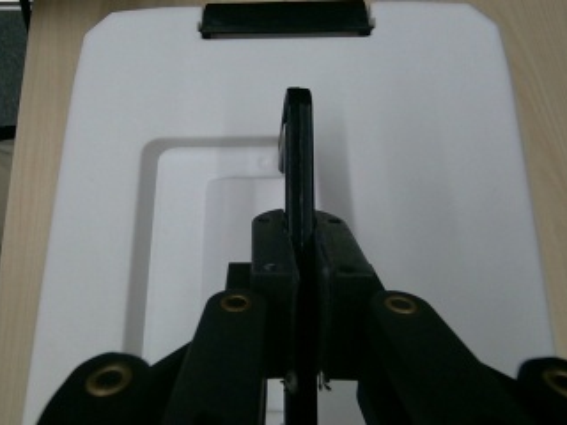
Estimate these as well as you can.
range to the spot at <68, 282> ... 0.131 meters
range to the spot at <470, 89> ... 0.167 meters
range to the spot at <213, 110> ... 0.157 meters
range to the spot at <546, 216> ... 0.363 meters
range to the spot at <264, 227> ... 0.097 meters
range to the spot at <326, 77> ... 0.163 meters
